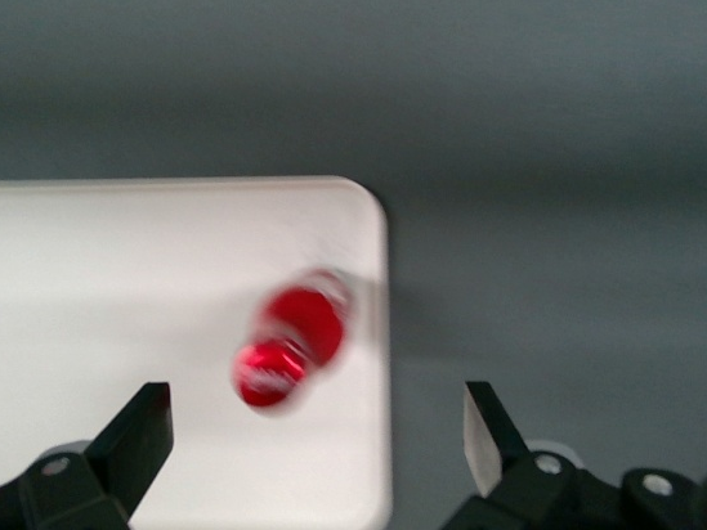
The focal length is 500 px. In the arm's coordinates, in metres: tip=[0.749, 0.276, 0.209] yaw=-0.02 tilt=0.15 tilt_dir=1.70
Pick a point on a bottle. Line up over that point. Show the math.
Bottle: pixel (290, 345)
Going straight down, the gripper lands at: (336, 308)
Error right in the picture ~ -0.023 m
Error up in the picture ~ -0.011 m
Picture right, in the arm's axes = (cos(yaw), sin(yaw)) = (cos(-0.02), sin(-0.02)) = (1.000, -0.020)
Picture up, in the arm's axes = (-sin(yaw), cos(yaw)) = (0.020, 1.000)
Move = error right * picture right + error up * picture up = -0.023 * (1.000, -0.020) + (-0.011) * (0.020, 1.000) = (-0.023, -0.011) m
Goal = tip + move = (0.749, 0.276) + (-0.023, -0.011) = (0.726, 0.265) m
Length of the move = sqrt((-0.023)**2 + (-0.011)**2) = 0.025 m
Lined up already (within 0.02 m)? 0.025 >= 0.02, so no
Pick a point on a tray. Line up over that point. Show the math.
Tray: pixel (81, 299)
Going straight down, the gripper lands at: (336, 308)
Error right in the picture ~ -0.196 m
Error up in the picture ~ 0.002 m
Picture right, in the arm's axes = (cos(yaw), sin(yaw)) = (cos(-0.02), sin(-0.02)) = (1.000, -0.020)
Picture up, in the arm's axes = (-sin(yaw), cos(yaw)) = (0.020, 1.000)
Move = error right * picture right + error up * picture up = -0.196 * (1.000, -0.020) + 0.002 * (0.020, 1.000) = (-0.196, 0.006) m
Goal = tip + move = (0.749, 0.276) + (-0.196, 0.006) = (0.553, 0.282) m
Length of the move = sqrt((-0.196)**2 + 0.006**2) = 0.196 m
Lined up already (within 0.02 m)? 0.196 >= 0.02, so no
